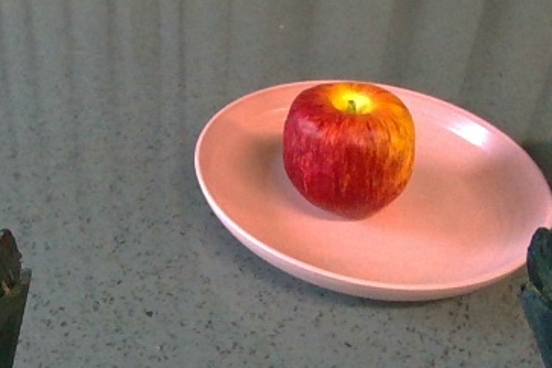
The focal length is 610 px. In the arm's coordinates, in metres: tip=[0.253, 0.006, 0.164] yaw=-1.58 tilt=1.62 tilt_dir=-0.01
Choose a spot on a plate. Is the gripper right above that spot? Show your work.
Plate: pixel (467, 209)
Where the gripper would land: below the image
Offset right in the image ≈ 0.142 m
Offset up in the image ≈ 0.196 m
Image right, in the arm's axes = (cos(yaw), sin(yaw)) = (cos(-1.58), sin(-1.58)) = (-0.009, -1.000)
Image up, in the arm's axes = (-sin(yaw), cos(yaw)) = (1.000, -0.009)
Move = offset right × image right + offset up × image up = 0.142 × (-0.009, -1.000) + 0.196 × (1.000, -0.009) = (0.195, -0.144) m
New position = tip + move = (0.253, 0.006) + (0.195, -0.144) = (0.448, -0.138) m
Length of the move = √(0.195² + (-0.144)²) = 0.242 m
Lined up (within 0.02 m)? 0.242 ≥ 0.02, so no
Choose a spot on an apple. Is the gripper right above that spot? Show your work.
Apple: pixel (350, 151)
Where the gripper would land: below the image
Offset right in the image ≈ 0.064 m
Offset up in the image ≈ 0.177 m
Image right, in the arm's axes = (cos(yaw), sin(yaw)) = (cos(-1.58), sin(-1.58)) = (-0.009, -1.000)
Image up, in the arm's axes = (-sin(yaw), cos(yaw)) = (1.000, -0.009)
Move = offset right × image right + offset up × image up = 0.064 × (-0.009, -1.000) + 0.177 × (1.000, -0.009) = (0.176, -0.066) m
New position = tip + move = (0.253, 0.006) + (0.176, -0.066) = (0.429, -0.060) m
Length of the move = √(0.176² + (-0.066)²) = 0.188 m
Lined up (within 0.02 m)? 0.188 ≥ 0.02, so no
